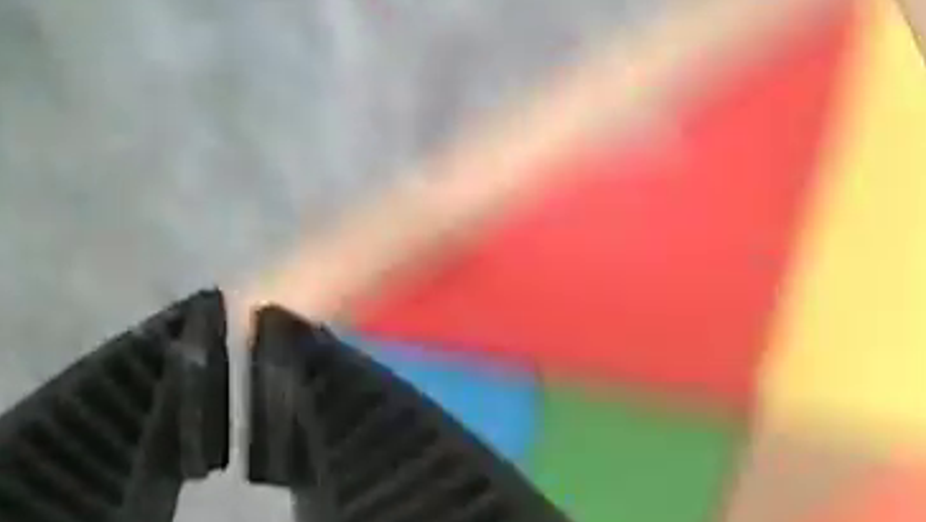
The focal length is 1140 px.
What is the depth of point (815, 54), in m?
0.180
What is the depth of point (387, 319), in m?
0.184
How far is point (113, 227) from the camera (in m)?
0.184
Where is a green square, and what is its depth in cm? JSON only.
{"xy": [637, 467], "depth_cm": 19.1}
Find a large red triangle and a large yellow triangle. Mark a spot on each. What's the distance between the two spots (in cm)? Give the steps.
Large red triangle: pixel (632, 273), depth: about 18.4 cm
Large yellow triangle: pixel (914, 332), depth: about 19.0 cm
Difference in the image plane: about 4.9 cm
Depth difference = 19.0 - 18.4 = 0.6 cm
Distance = sqrt(difference in the image plane^2 + depth difference^2) = sqrt(4.9^2 + 0.6^2) = 4.9 cm
